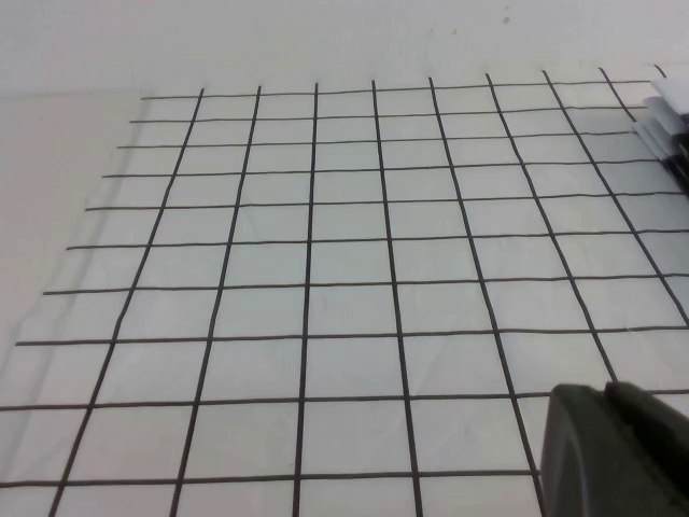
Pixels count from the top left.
- What's nearer the camera in this picture, the point at (298,376) or the point at (422,467)?
- The point at (422,467).
- How far apart are the point at (422,467) and the point at (299,207) in real space, point to point, in cm?
- Approximately 23.0 centimeters.
- Which is at less depth: the point at (264,492) or the point at (620,33)?
- The point at (264,492).
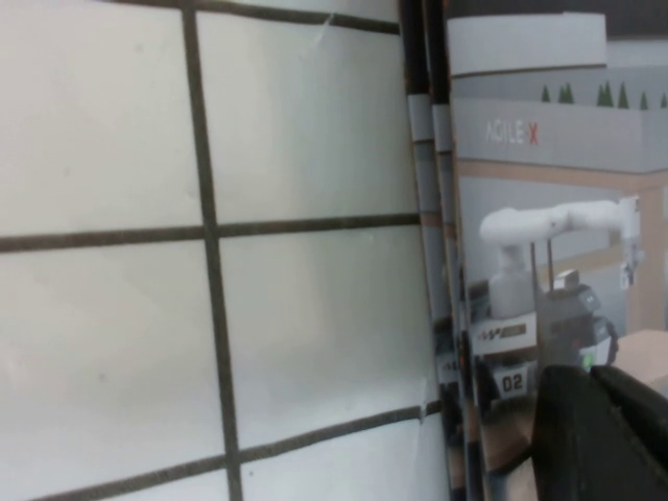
- What's nearer the camera in this picture, the point at (637,418) or the point at (368,254)?
- The point at (637,418).
- How far apart are the point at (248,186) and the point at (136,297) in real space, point to point, in cm?
- Approximately 3.8 centimeters.
- Which is at less depth: the point at (253,99) or the point at (23,240)?
- The point at (23,240).
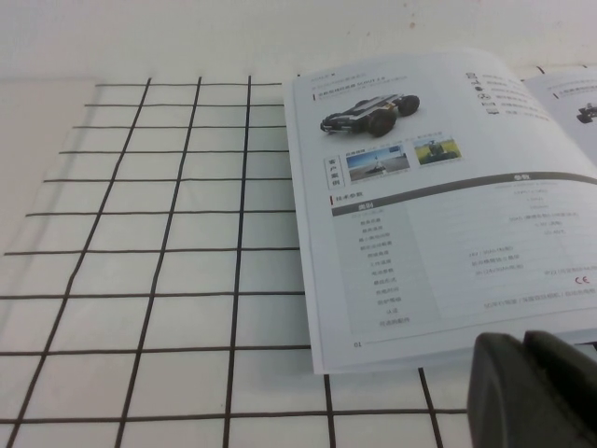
- What's nearer the camera in this picture, the point at (143,17) or the point at (51,382)?
- The point at (51,382).
- How far apart are the point at (143,285) and the point at (104,158) in real space, point to point, in cm?
- Approximately 17.2 centimeters.
- Which is at less depth: the point at (143,285) or the point at (159,119)?
- The point at (143,285).
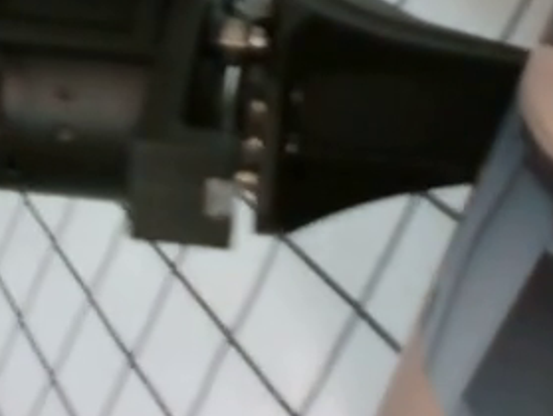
- What's nearer the camera in this picture, the point at (48,329) or the point at (16,40)?
- The point at (16,40).
- How far apart are the point at (48,329) and the point at (395,159) in real space, point to point, in cm?
- Approximately 27.8 centimeters.
- Which is at less depth: the point at (100,26) or the point at (195,280)?
- The point at (100,26).
